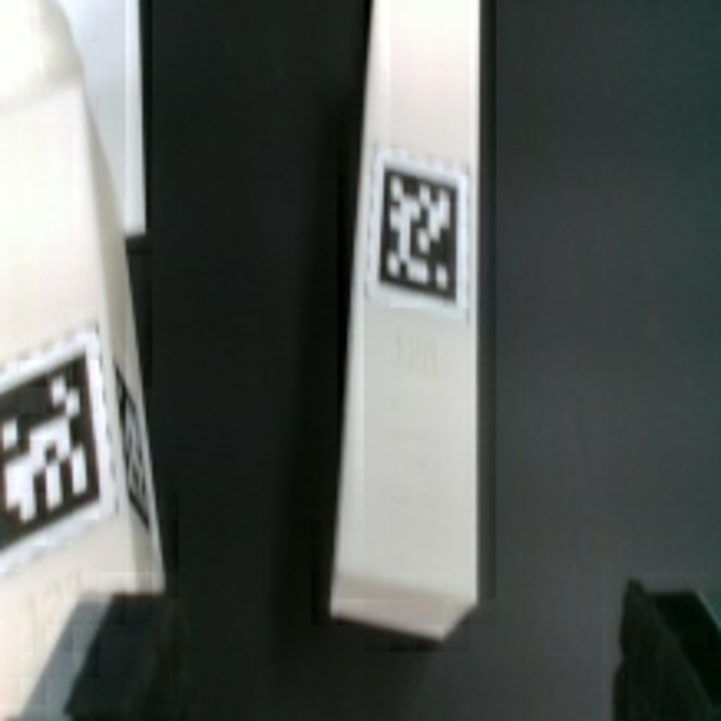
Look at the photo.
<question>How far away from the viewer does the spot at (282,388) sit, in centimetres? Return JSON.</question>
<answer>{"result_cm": 15.1}</answer>
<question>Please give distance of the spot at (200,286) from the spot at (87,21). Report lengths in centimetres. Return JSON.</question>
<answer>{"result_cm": 6.5}</answer>
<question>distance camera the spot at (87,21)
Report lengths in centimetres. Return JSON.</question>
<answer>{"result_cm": 17.0}</answer>
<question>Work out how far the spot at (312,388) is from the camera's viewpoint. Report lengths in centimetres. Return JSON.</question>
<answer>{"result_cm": 15.2}</answer>
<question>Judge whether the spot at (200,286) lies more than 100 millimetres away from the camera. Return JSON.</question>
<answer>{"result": true}</answer>
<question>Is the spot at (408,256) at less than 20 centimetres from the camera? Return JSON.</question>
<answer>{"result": true}</answer>
